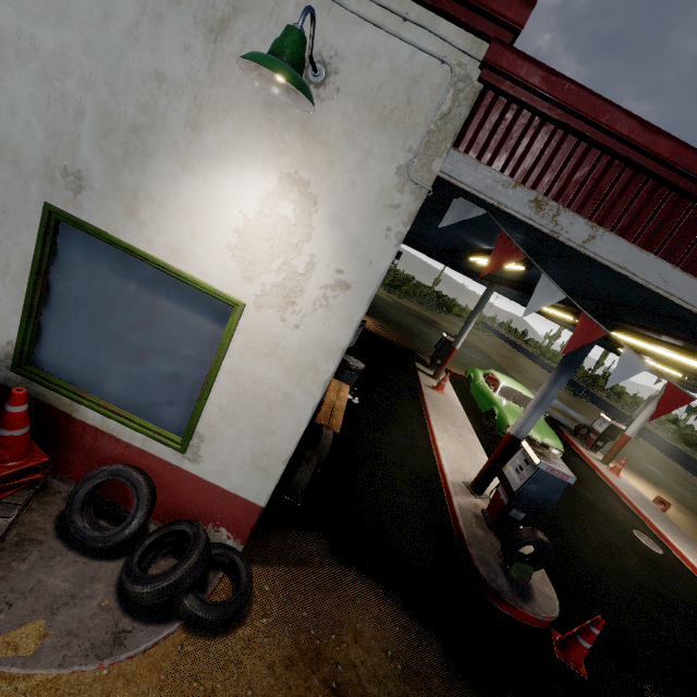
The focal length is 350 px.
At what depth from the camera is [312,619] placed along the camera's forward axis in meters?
3.46

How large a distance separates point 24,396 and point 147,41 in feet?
9.35

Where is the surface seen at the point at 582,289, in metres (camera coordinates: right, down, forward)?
(3.90, -0.99, 5.81)

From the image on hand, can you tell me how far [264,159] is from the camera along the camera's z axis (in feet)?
8.23

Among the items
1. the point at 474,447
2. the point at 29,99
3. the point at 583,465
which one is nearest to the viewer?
the point at 29,99

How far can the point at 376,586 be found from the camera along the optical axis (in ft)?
13.5

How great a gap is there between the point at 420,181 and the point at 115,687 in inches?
162

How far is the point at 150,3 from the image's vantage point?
2.32m

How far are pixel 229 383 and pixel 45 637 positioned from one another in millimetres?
2140

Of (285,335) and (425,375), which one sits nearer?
(285,335)

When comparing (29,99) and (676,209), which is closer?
(676,209)

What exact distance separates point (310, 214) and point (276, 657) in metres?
3.70

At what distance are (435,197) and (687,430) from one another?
289 ft

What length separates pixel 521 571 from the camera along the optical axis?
5051 mm

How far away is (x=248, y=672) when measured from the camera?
9.28 feet

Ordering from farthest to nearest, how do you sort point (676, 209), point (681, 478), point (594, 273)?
point (681, 478) → point (594, 273) → point (676, 209)

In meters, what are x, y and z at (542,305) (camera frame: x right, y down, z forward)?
(1.64, -0.36, 2.95)

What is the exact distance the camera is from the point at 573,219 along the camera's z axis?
7.97ft

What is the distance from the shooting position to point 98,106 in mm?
2518

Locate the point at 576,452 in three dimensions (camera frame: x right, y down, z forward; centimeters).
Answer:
(893, 407, 1363)

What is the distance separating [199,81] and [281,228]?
1100 mm

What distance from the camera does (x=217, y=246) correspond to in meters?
2.71
